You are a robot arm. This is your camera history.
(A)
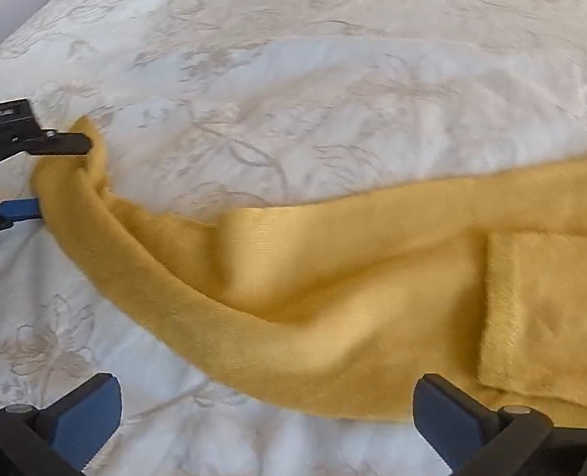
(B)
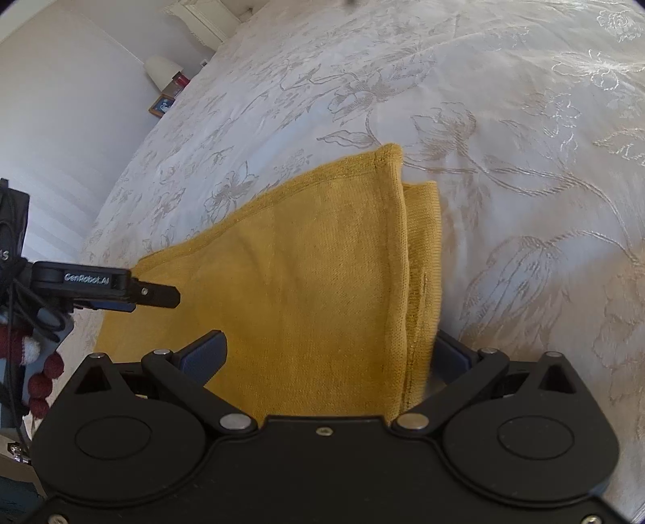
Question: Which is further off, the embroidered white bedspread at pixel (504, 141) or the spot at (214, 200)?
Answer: spot at (214, 200)

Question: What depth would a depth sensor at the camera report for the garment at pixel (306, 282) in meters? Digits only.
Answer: 0.149

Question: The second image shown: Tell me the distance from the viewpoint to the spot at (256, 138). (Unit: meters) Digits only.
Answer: 0.289

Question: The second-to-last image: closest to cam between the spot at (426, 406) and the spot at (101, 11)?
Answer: spot at (426, 406)

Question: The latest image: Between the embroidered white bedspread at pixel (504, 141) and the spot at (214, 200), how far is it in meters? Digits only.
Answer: 0.257

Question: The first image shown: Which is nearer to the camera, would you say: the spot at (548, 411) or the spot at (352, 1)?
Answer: spot at (548, 411)

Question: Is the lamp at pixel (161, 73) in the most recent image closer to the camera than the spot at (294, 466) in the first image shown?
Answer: no

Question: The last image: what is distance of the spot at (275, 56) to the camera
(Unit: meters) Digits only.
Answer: 0.520

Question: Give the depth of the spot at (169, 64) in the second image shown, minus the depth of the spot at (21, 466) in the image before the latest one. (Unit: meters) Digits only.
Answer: 1.264

